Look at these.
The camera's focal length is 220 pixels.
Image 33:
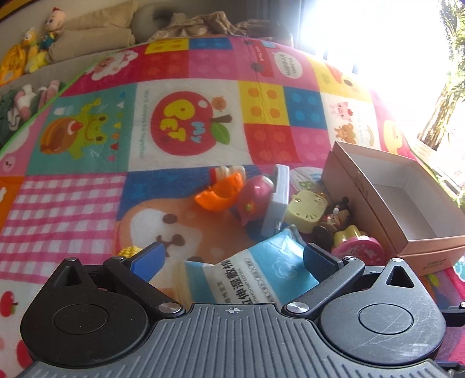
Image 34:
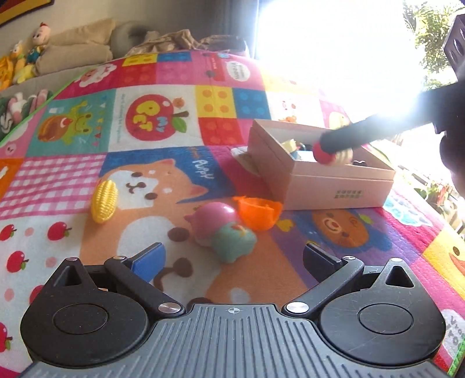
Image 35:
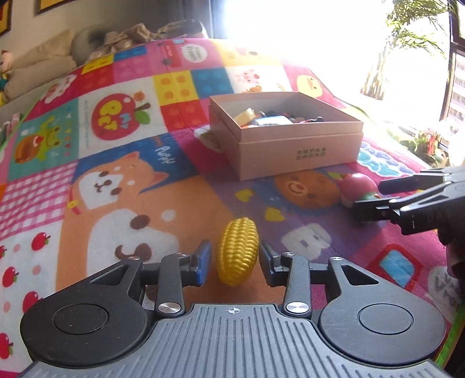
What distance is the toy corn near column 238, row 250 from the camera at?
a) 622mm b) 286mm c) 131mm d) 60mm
c
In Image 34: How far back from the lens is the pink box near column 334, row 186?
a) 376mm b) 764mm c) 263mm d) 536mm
c
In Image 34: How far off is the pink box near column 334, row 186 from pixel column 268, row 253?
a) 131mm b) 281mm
a
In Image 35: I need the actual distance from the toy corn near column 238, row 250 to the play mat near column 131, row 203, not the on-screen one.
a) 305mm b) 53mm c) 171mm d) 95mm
c
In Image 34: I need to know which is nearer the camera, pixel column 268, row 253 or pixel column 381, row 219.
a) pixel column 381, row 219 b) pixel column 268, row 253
b
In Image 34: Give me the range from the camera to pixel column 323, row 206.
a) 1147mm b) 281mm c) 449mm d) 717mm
b
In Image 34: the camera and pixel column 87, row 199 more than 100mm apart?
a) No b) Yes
b
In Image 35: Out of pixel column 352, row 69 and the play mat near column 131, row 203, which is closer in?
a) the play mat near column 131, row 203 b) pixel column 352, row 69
a
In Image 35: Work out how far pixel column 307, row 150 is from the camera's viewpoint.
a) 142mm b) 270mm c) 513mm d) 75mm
b
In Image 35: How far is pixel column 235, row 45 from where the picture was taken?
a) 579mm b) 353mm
a
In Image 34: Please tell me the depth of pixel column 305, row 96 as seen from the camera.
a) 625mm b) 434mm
a
